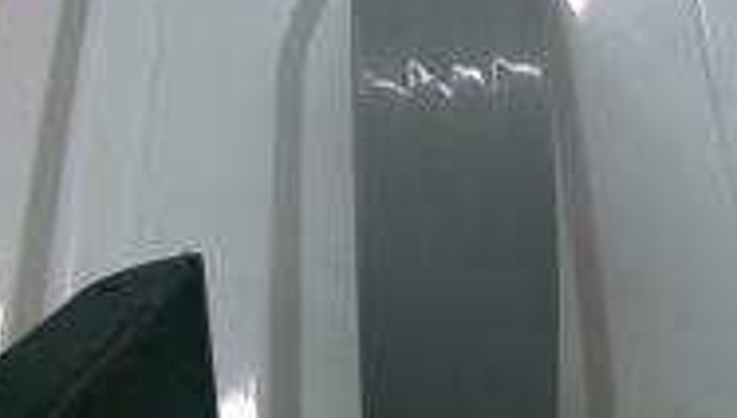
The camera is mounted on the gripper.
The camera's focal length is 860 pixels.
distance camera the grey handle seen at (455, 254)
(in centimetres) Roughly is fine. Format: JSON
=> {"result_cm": 11}
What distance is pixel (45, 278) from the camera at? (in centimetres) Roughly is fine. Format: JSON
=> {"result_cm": 18}
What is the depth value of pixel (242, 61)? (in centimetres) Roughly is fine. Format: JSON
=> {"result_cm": 20}
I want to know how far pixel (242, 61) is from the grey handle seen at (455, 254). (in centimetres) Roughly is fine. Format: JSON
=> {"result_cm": 10}
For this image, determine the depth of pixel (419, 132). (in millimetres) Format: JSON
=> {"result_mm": 114}
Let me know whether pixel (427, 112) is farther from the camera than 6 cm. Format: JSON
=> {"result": true}
